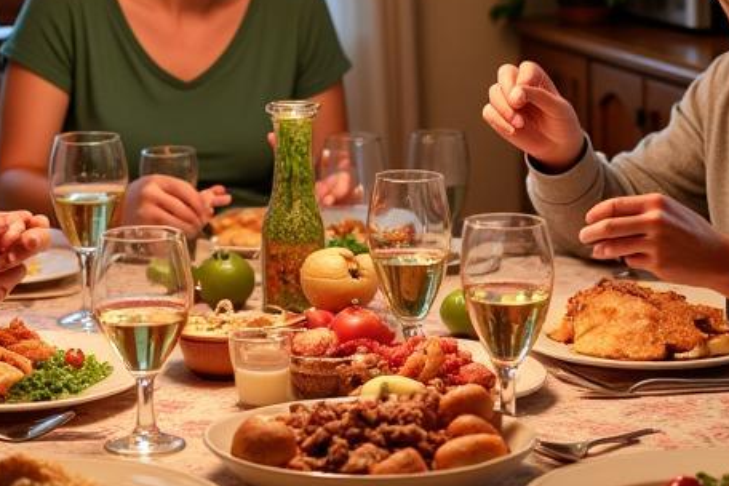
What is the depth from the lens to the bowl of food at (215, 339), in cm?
195.9
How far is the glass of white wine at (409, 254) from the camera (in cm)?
185.4
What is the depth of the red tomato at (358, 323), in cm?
187.3
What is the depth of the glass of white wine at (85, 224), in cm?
212.1
